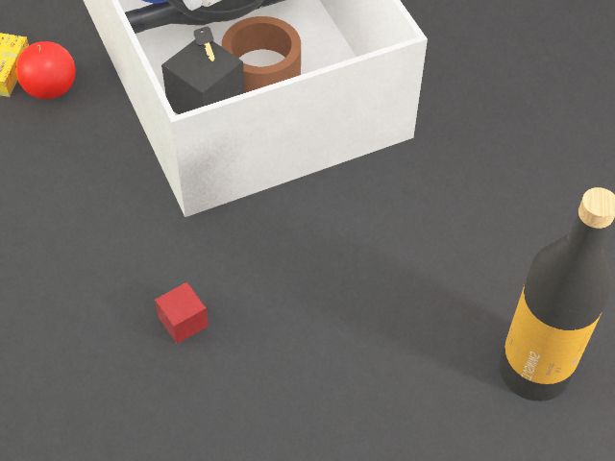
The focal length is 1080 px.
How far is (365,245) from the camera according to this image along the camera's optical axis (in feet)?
4.060

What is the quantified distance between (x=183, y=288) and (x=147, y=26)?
0.408 meters

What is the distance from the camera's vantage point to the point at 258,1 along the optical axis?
1.313 metres

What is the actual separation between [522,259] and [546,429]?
0.687 feet

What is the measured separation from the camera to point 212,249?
1232mm

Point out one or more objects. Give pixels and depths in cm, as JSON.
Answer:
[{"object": "box", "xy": [202, 77], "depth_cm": 127.5}, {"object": "bottle", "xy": [560, 304], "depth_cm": 97.5}]

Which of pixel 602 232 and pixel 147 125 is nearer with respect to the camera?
pixel 602 232

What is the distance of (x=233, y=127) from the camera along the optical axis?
1.167 metres

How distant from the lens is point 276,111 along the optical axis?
1.177 m

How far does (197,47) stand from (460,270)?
1.361 feet

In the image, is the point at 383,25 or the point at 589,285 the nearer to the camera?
the point at 589,285

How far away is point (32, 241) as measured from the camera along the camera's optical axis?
48.66 inches

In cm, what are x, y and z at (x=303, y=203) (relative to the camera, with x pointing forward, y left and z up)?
(127.1, 0.5, 3.2)

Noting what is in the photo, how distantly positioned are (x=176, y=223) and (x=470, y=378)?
0.382 meters

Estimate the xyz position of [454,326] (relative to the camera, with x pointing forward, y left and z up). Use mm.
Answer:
(1178, -160, -105)

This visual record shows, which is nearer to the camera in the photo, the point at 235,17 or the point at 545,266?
the point at 545,266

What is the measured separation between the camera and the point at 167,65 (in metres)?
1.285

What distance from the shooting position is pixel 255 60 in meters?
1.397
